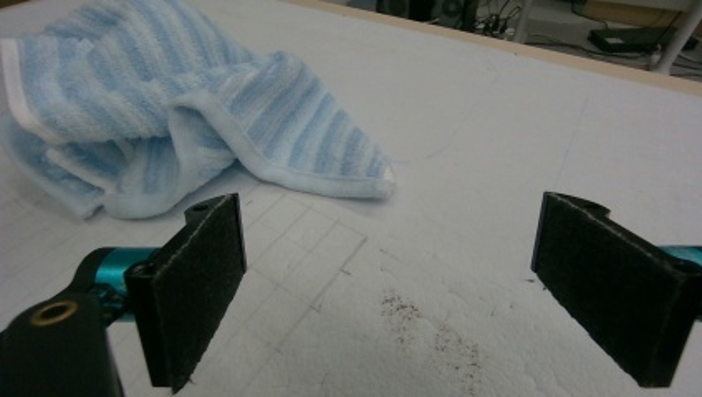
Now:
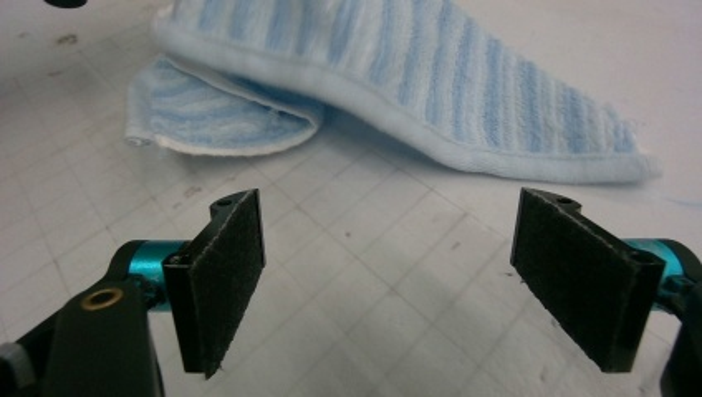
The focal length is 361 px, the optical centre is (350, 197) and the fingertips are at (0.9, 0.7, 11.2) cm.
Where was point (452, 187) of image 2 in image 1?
[257, 192]
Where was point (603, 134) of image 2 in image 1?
[363, 163]
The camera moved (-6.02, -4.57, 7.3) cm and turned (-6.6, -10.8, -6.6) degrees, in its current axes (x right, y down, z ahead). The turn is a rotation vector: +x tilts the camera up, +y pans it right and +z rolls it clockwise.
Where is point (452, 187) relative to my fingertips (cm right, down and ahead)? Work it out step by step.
In image 1: (257, 192)
Lens distortion: small
With the camera's turn undone = (257, 192) rotated by (6.6, 10.8, 6.6) degrees = (330, 144)
Disparity in x = 330 - 452 = -122 px
Pixels from centre = 330 - 350 = -20 px
Depth = (focal length * move right - pixels from centre * move ahead) / disparity = (361 * (-6.02) - (-20) * 7.3) / (-122) = (-2173.22 - (-146)) / (-122) = -2027.22 / (-122) = 16.6 cm
Right of the camera = (x - centre x) * depth / focal length = (452 - 350) * 16.6 / 361 = 4.7 cm
Down from the camera = (y - centre y) * depth / focal length = (187 - 197) * 16.6 / 361 = -0.5 cm
From the fingertips = (right, down, depth) - fingertips = (4.7, -0.5, 16.6) - (0.9, 0.7, 11.2) = (3.8, -1.2, 5.4) cm
Would closing now pinch that exact spot? no
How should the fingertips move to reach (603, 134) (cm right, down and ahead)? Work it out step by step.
In image 1: (363, 163)
Lens distortion: small
With the camera's turn undone = (363, 163) rotated by (6.6, 10.8, 6.6) degrees = (440, 125)
Disparity in x = 440 - 603 = -163 px
Pixels from centre = 440 - 350 = 90 px
Depth = (focal length * move right - pixels from centre * move ahead) / disparity = (361 * (-6.02) - 90 * 7.3) / (-163) = (-2173.22 - 657) / (-163) = -2830.22 / (-163) = 17.4 cm
Right of the camera = (x - centre x) * depth / focal length = (603 - 350) * 17.4 / 361 = 12.2 cm
Down from the camera = (y - centre y) * depth / focal length = (134 - 197) * 17.4 / 361 = -3.0 cm
From the fingertips = (right, down, depth) - fingertips = (12.2, -3.0, 17.4) - (0.9, 0.7, 11.2) = (11.3, -3.7, 6.2) cm
Would closing now pinch that exact spot? no
